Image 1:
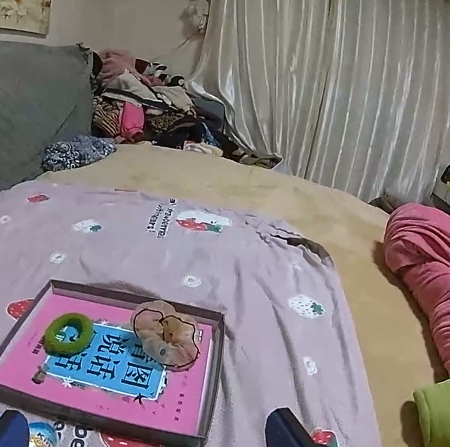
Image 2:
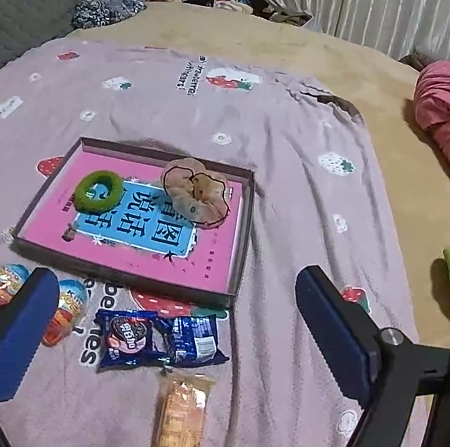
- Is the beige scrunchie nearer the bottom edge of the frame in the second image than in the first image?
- No.
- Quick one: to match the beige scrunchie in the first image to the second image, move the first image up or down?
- Up.
